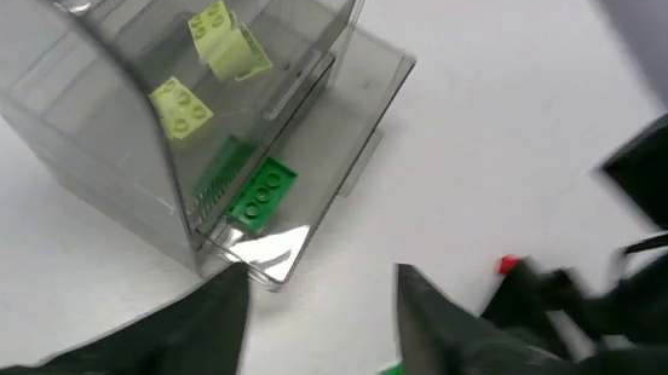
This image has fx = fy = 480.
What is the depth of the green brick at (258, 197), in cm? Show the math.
Actual size ≈ 6.7 cm
Endpoints: (239, 228), (282, 163)
Size in pixels = sqrt((282 - 239)^2 + (228 - 163)^2) = 78 px
Depth = focal length * actual size / size in pixels = 480 * 6.7 / 78 = 41.2 cm
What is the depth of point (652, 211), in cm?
27.5
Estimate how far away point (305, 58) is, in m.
0.34
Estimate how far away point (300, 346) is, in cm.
43.2
